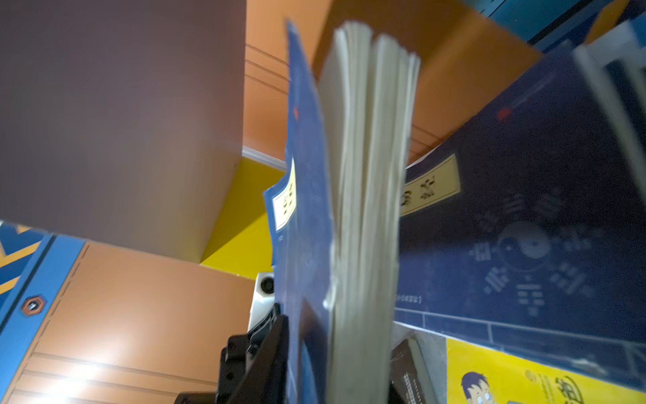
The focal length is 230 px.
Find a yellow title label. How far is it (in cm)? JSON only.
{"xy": [436, 186], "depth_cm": 18.2}
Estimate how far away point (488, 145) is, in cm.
14.2
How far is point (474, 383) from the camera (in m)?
0.288
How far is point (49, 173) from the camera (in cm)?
7.2
